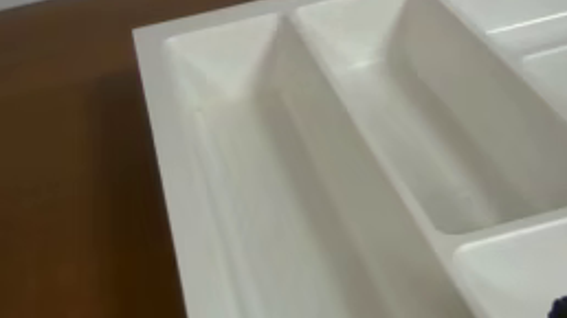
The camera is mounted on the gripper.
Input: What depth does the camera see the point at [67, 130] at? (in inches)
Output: 17.1
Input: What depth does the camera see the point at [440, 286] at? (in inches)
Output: 10.4
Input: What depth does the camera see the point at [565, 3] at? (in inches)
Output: 18.3
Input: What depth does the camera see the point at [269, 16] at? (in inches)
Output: 16.5
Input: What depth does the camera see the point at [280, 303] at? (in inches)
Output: 12.4
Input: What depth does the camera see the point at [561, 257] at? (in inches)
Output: 11.0
